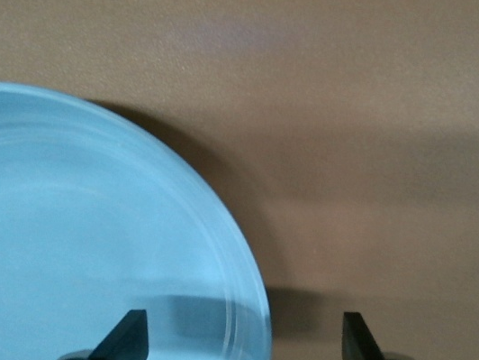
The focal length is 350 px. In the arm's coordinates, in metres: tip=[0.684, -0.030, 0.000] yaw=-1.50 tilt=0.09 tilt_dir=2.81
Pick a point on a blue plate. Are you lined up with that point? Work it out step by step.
Blue plate: pixel (102, 226)
Spot straight below the gripper: (248, 321)
Offset right in the picture ≈ -0.063 m
Offset up in the picture ≈ 0.048 m
Picture right, in the arm's axes = (cos(yaw), sin(yaw)) = (cos(-1.50), sin(-1.50)) = (0.071, -0.997)
Picture up, in the arm's axes = (-sin(yaw), cos(yaw)) = (0.997, 0.071)
Move = offset right × picture right + offset up × picture up = -0.063 × (0.071, -0.997) + 0.048 × (0.997, 0.071) = (0.043, 0.066) m
Target = tip + move = (0.684, -0.030) + (0.043, 0.066) = (0.727, 0.036) m
Distance to move = √(0.043² + 0.066²) = 0.079 m
Lined up (within 0.02 m)? 0.079 ≥ 0.02, so no
